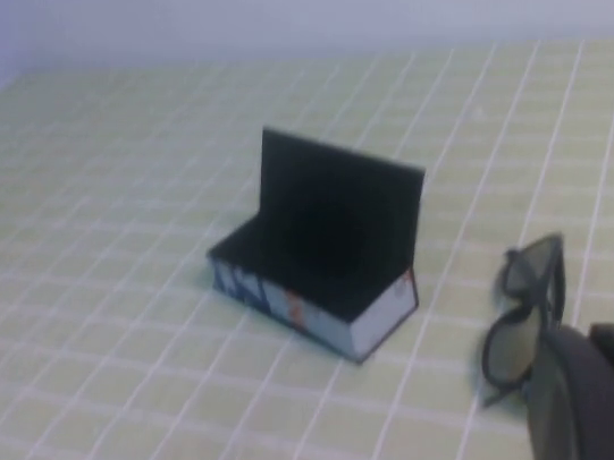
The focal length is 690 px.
* **proximity winner the case located at (321, 245) vs the spot at (141, 270):** The case located at (321, 245)
* **the spot at (370, 329) depth:** 0.472 metres
* **the spot at (481, 428) camera depth:** 0.410 metres
